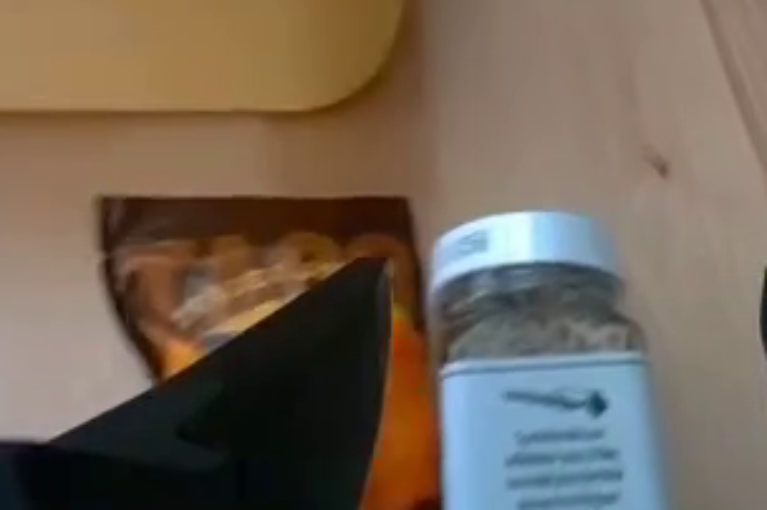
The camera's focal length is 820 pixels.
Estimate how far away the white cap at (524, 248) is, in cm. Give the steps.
Actual size ≈ 4.0 cm
Opposite edges: (432, 257), (610, 240)
Size in the image = √((610 − 432)² + (257 − 240)²) = 179 px
Depth = focal length × actual size / size in the image = 820 × 4.0 / 179 = 18.3 cm
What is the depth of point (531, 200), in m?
0.231
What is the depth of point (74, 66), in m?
0.207
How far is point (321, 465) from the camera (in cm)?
7.8
